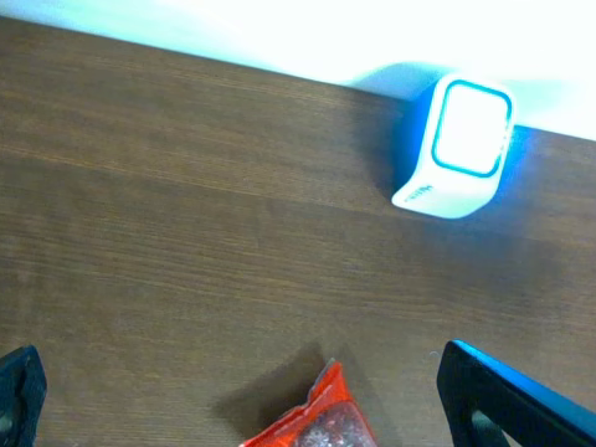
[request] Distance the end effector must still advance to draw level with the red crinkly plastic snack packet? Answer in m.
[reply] 0.154 m
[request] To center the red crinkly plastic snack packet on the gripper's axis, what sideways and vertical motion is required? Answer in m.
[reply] right 0.063 m, then down 0.220 m
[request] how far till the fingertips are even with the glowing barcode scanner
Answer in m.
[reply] 0.320 m
